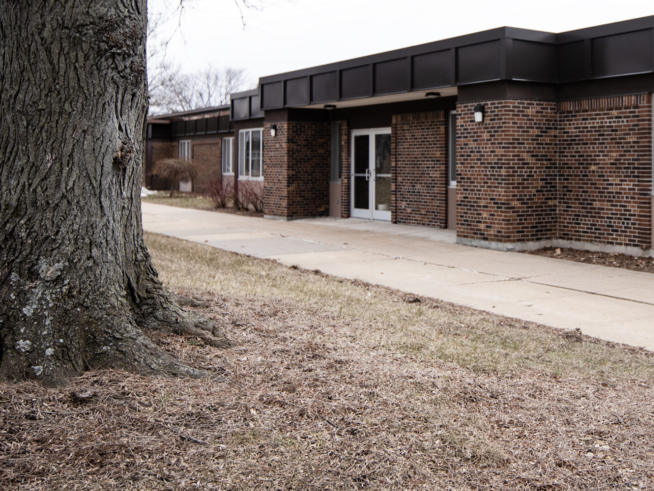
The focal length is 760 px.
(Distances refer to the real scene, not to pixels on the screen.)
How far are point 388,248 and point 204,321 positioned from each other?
8166 mm

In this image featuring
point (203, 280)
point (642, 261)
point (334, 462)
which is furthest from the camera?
point (642, 261)

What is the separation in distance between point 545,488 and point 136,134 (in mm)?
3084

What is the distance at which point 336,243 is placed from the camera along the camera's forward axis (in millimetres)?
14081

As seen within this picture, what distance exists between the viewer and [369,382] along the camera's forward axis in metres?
4.62

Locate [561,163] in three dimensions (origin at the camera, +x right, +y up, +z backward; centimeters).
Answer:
(414, 144, -1302)

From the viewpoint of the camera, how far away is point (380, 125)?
59.6ft

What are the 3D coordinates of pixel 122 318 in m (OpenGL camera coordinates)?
(-1.17, -0.42, -4.53)

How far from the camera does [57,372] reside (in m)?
4.11

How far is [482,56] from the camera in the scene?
12.8 meters

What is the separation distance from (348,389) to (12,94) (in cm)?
252

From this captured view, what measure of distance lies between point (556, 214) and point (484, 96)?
2463 mm

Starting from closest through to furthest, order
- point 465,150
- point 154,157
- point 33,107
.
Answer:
point 33,107
point 465,150
point 154,157

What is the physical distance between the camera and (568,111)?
12737 millimetres

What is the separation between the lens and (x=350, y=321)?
6.57m

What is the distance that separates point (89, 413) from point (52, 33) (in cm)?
210

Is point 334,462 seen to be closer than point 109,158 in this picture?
Yes

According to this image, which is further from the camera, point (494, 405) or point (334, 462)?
point (494, 405)

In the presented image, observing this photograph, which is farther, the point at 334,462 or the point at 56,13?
the point at 56,13

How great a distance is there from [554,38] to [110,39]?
10.0 meters

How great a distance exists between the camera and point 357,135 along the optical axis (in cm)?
1913

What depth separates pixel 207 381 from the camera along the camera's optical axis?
172 inches

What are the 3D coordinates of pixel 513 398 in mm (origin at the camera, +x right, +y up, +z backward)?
(1116, -916, -4512)
